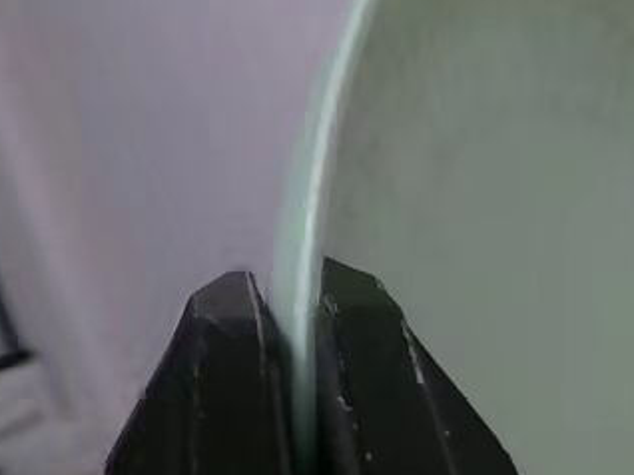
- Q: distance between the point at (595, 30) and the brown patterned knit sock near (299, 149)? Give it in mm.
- No brown patterned knit sock visible
- Is the point at (581, 44) nearer than 300 millimeters to the camera or not? (yes/no)
- Yes
- Is the point at (391, 328) more remote from the camera than the point at (485, 190)? (yes/no)
- No
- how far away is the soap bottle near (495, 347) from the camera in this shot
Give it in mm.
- Not visible
